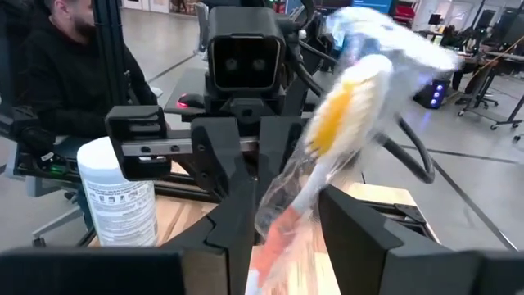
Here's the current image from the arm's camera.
sensor-to-white wipes canister @ (x=120, y=197) distance = 42.6 centimetres
the white wipes canister @ (x=120, y=197) lateral offset relative to the gripper = Left: 23.9 centimetres
wrist cam up-down from the gripper's centerline to the white wipes canister @ (x=120, y=197) = Down: 16.8 centimetres
